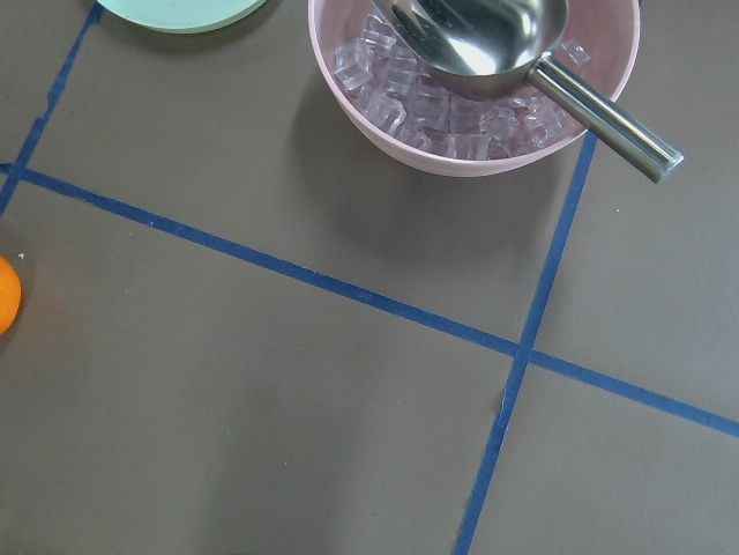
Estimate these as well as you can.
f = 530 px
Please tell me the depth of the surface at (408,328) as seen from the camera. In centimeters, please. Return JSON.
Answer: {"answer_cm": 38.5}
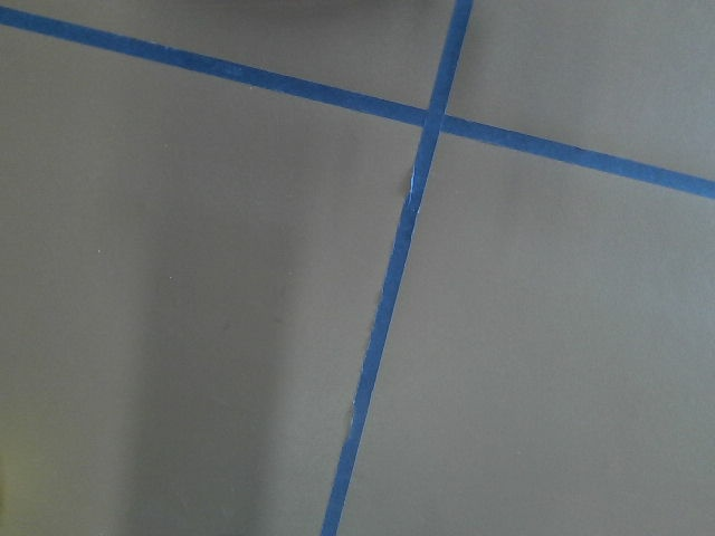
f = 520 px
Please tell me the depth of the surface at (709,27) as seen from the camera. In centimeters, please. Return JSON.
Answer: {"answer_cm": 29.5}
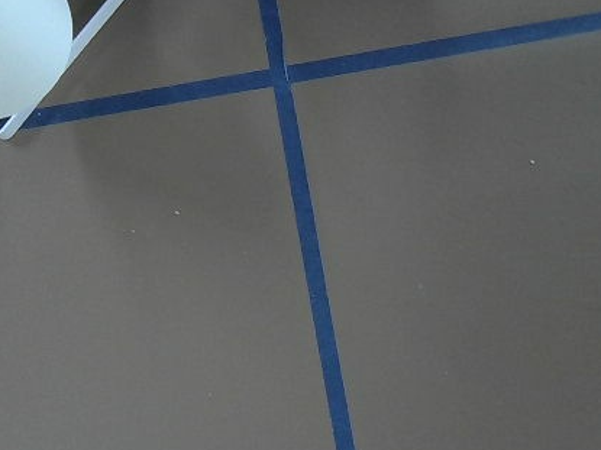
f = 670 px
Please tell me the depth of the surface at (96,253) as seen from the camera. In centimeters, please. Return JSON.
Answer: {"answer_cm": 35.6}
